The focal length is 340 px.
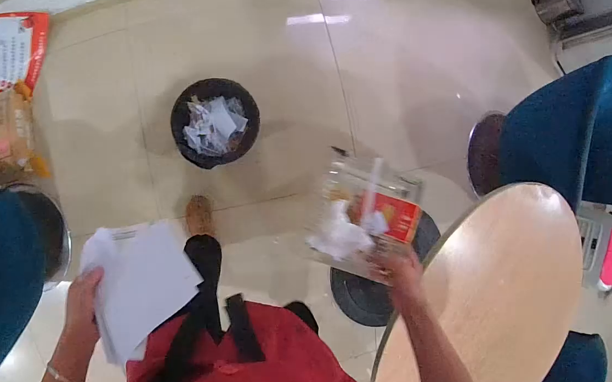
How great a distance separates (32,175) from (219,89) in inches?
31.60

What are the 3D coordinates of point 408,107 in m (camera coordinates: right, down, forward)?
(0.445, -0.344, 1.355)

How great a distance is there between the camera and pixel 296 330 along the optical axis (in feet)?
1.622

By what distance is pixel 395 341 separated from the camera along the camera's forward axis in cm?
61.7

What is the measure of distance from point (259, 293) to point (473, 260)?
0.871 metres

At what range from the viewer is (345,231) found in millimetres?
504

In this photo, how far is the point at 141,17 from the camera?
3.641 feet

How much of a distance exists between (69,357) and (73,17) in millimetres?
1285

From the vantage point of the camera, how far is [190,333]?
446mm

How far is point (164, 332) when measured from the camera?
43.8 cm

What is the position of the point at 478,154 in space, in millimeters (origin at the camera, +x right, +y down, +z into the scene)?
(810, -164, 1418)

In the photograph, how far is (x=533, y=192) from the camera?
27.27 inches

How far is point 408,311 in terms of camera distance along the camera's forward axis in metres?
0.476

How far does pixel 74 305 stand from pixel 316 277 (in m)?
1.137

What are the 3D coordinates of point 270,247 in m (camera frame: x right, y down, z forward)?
(-0.132, 0.219, 1.279)

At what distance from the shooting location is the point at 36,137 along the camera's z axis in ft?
3.380
